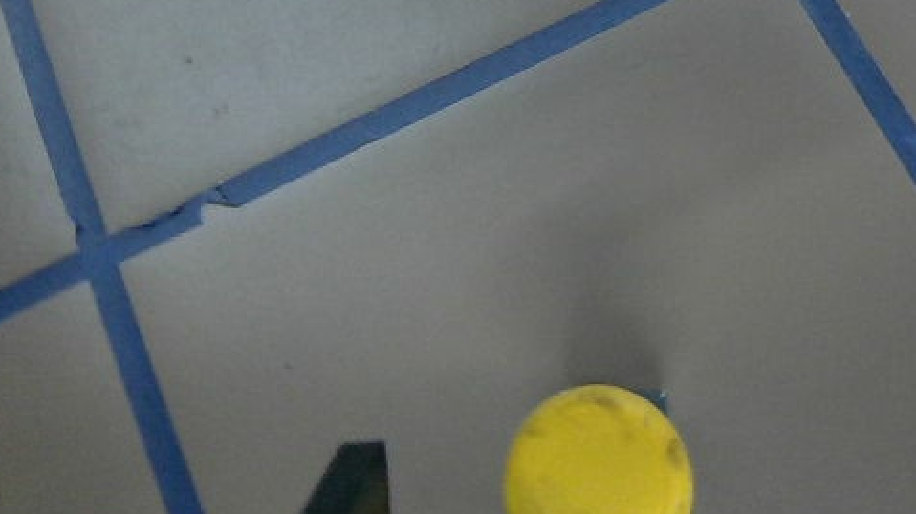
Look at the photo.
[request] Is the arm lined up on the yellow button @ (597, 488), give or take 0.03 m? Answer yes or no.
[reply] yes
